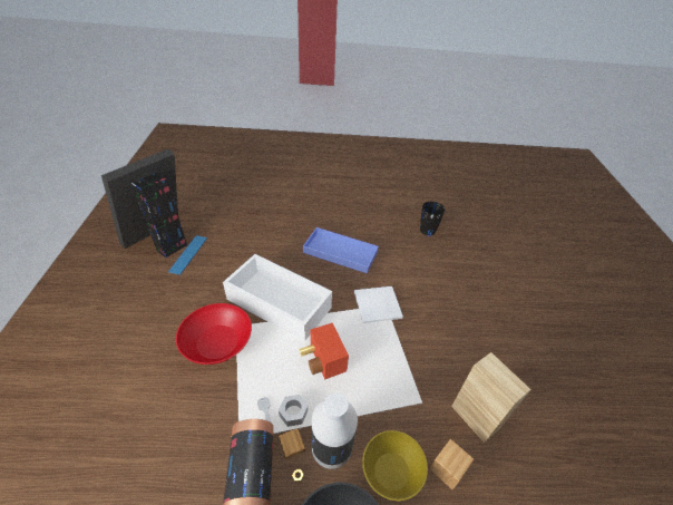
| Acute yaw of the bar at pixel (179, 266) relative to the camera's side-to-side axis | 76° |
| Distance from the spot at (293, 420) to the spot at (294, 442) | 29 mm |
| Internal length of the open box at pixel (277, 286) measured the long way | 168 mm |
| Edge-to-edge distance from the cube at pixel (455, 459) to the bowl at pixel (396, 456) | 11 mm |
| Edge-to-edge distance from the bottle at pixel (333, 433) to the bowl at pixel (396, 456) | 17 mm |
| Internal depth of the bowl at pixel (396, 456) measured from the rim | 31 mm |
